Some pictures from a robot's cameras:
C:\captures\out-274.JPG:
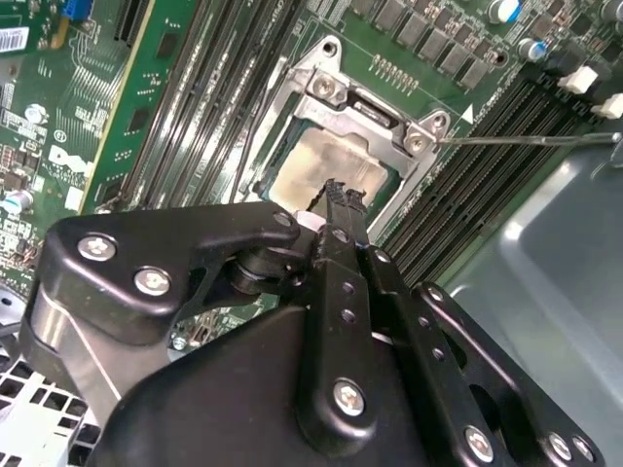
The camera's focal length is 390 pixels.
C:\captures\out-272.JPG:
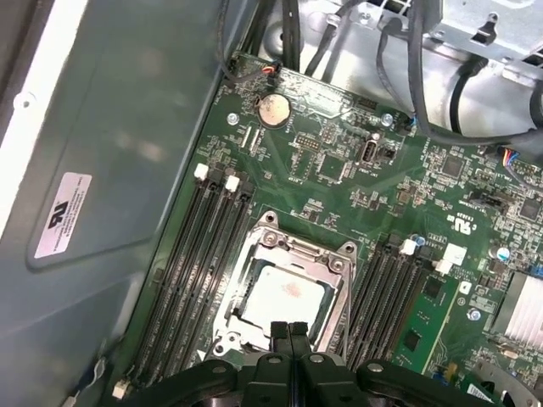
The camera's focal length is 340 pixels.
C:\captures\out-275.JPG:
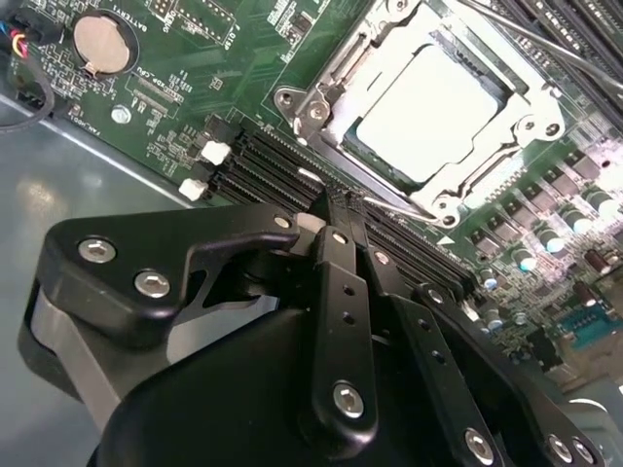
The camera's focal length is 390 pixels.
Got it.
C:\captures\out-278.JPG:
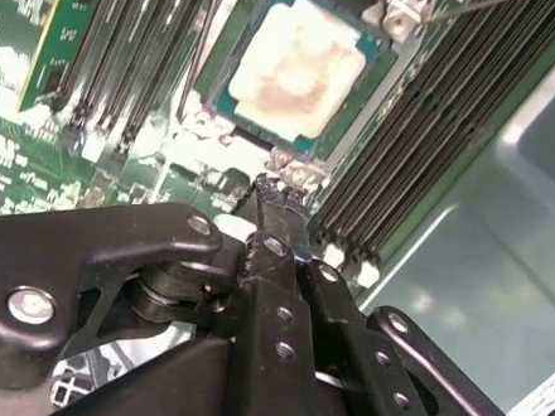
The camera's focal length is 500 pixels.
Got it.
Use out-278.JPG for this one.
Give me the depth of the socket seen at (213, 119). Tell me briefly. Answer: Its depth is about 205 mm.
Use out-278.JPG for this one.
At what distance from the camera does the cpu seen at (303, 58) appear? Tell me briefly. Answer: Somewhere near 196 mm.
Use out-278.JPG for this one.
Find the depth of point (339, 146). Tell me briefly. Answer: 220 mm or so.
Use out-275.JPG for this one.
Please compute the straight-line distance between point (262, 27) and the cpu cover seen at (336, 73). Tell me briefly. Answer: Just about 32 mm.
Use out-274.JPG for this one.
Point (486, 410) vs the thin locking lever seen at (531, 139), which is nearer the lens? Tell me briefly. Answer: Point (486, 410) is closest.
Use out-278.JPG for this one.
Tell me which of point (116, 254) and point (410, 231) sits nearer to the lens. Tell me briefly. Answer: Closer: point (116, 254)
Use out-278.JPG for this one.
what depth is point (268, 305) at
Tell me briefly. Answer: Its depth is about 92 mm.
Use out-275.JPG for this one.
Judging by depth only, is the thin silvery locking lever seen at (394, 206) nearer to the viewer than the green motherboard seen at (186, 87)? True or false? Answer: False.
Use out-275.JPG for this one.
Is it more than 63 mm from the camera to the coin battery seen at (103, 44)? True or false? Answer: True.
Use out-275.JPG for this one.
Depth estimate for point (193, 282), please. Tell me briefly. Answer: I'd say 92 mm.
